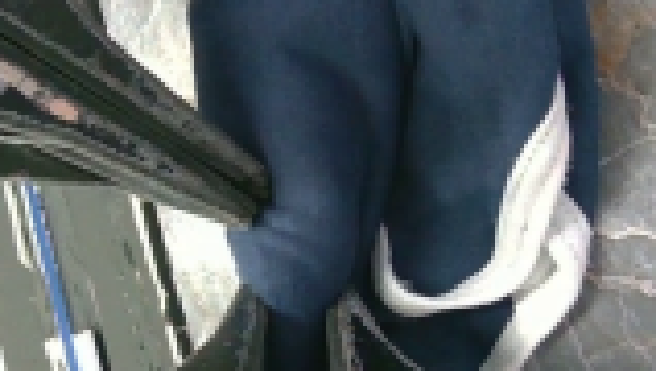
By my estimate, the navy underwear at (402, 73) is 5 in from the camera.
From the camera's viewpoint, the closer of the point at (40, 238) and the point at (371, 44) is the point at (371, 44).
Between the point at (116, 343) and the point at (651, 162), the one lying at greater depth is the point at (116, 343).
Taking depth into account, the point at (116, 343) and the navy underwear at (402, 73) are 6 in apart.
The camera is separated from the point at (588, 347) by 5 in.
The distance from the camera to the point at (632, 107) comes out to 5 in.
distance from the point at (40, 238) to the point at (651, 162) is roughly 8 in
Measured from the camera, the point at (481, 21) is 4 in away.
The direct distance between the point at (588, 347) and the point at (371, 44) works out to 3 in.
